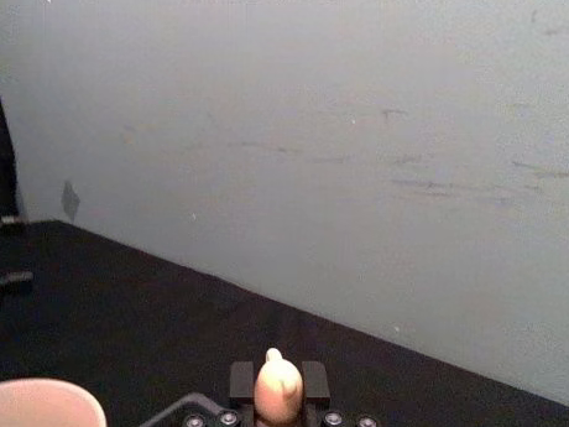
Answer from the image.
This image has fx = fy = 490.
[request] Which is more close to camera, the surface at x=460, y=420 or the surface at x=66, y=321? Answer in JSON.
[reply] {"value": "surface at x=460, y=420"}
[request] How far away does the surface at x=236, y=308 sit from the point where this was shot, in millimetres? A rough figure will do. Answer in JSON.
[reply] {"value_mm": 543}
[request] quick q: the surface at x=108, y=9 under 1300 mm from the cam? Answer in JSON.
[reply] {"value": true}
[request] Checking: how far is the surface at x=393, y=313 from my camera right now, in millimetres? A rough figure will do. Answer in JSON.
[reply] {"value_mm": 476}
